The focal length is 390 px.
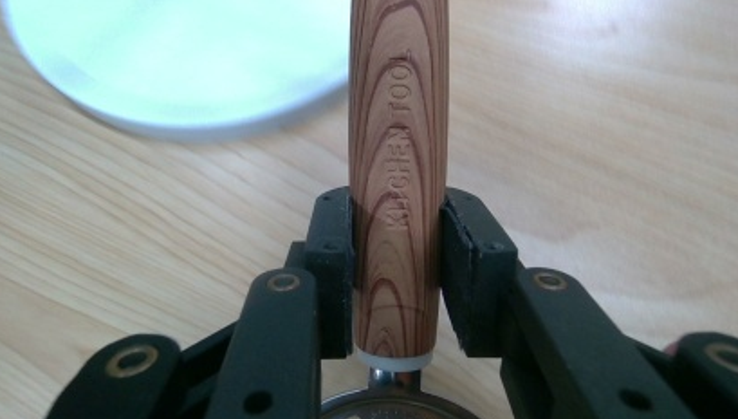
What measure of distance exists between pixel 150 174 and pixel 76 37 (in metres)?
0.075

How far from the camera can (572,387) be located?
0.164ft

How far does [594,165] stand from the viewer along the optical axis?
0.524ft

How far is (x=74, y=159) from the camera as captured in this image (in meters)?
0.169

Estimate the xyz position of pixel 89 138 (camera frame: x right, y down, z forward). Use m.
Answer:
(-0.123, -0.031, 0.172)

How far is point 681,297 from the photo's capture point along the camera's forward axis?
0.471 ft

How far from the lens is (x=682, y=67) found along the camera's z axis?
0.171 meters

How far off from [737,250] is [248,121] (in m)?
0.197

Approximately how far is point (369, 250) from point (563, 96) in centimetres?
13.0

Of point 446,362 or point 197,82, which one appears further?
point 197,82

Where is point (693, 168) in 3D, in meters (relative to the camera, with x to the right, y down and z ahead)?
(0.132, -0.017, 0.157)

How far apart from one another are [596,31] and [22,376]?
0.903 ft

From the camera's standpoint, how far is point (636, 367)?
51 millimetres

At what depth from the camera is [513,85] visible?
17.2cm

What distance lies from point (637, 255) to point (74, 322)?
0.217 m

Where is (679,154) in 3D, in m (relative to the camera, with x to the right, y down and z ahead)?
(0.128, -0.023, 0.160)

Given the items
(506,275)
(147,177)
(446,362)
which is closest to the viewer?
(506,275)

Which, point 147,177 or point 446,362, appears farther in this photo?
point 147,177

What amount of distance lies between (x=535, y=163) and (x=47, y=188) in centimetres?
20.5

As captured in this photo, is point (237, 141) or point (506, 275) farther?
point (237, 141)

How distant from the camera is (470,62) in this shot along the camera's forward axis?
17.6 centimetres

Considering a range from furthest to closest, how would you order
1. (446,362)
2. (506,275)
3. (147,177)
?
(147,177) → (446,362) → (506,275)

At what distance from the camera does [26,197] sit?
0.542 ft
